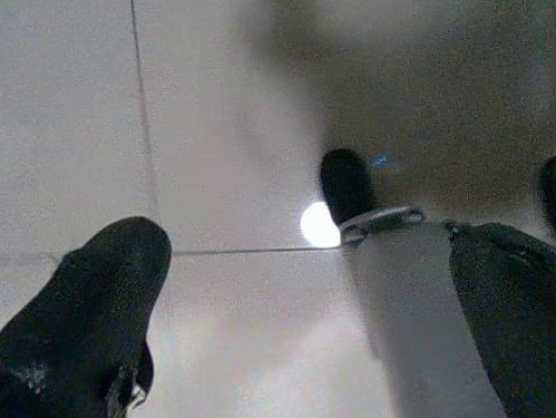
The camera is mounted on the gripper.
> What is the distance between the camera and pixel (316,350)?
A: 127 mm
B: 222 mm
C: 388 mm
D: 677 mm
D: 677 mm
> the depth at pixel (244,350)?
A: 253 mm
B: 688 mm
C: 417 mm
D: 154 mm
B: 688 mm
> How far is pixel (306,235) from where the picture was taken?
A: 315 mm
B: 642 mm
B: 642 mm
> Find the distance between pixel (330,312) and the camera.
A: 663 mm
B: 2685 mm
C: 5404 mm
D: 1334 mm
A: 663 mm
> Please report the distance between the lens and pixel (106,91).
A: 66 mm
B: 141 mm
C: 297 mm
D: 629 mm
D: 629 mm
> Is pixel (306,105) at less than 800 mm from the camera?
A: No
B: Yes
B: Yes
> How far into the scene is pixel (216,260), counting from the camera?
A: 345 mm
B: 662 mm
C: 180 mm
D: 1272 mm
B: 662 mm
